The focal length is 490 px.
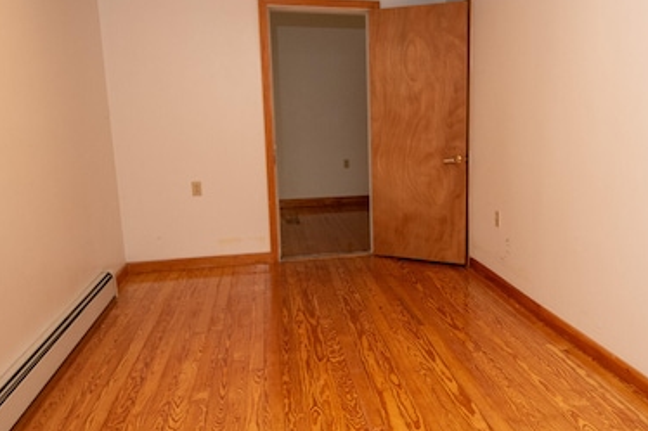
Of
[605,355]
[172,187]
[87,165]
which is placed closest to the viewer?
[605,355]

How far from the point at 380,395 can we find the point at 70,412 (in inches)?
48.9

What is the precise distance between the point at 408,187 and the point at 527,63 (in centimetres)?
138

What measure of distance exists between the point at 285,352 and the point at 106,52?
7.89 feet

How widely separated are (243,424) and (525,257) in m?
1.80

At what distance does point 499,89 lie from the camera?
2.97 meters

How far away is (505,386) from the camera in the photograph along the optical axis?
2.09 metres

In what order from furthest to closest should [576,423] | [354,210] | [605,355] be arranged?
[354,210]
[605,355]
[576,423]

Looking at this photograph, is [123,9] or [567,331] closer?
[567,331]

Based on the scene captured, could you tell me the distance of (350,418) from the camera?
198 cm

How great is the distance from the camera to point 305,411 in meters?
2.05

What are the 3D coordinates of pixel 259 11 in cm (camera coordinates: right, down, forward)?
(-45, -148, 357)

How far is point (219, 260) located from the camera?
3950 millimetres

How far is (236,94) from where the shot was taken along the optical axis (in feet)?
12.1

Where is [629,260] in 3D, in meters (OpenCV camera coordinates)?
(1.31, 0.19, 1.96)

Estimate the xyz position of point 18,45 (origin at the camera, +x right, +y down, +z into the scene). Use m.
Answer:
(-1.34, -0.76, 2.36)

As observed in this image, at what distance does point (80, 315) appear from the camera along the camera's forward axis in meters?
2.77

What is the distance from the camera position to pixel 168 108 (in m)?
3.65

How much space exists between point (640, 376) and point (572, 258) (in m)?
0.62

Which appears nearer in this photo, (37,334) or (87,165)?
(37,334)

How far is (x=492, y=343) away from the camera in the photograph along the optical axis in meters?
2.47

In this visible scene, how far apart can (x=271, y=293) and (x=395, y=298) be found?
823 millimetres

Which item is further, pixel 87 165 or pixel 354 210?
pixel 354 210
